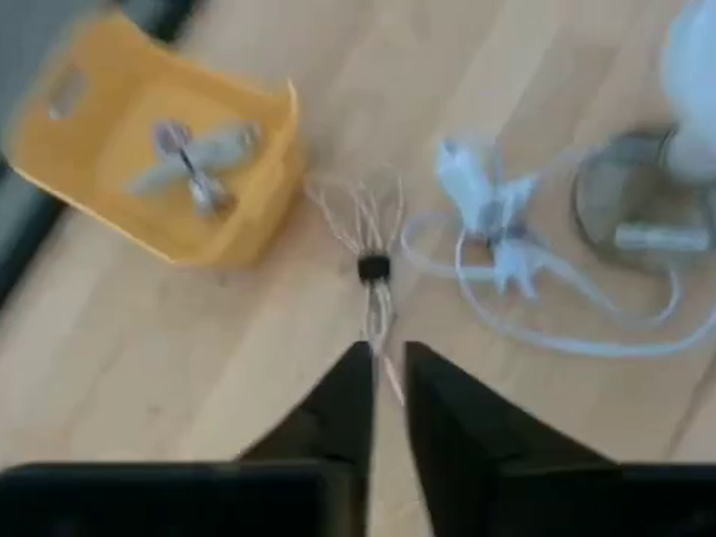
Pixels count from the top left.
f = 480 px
Query: As seen in the photo, which lies farther from the camera: pixel column 630, row 358 or pixel column 545, row 431? Format: JSON
Result: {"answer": "pixel column 630, row 358"}
Query: As seen in the photo, which lies farther from the camera: pixel column 236, row 378 or pixel column 367, row 367? Format: JSON
Result: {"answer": "pixel column 236, row 378"}
Query: As seen in the photo, which lies farther from the camera: pixel column 169, row 443 or pixel column 703, row 455? Format: JSON
Result: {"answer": "pixel column 169, row 443"}
Query: From the camera, how far is pixel column 52, row 422, in centimetres? Format: JSON
Result: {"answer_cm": 38.1}
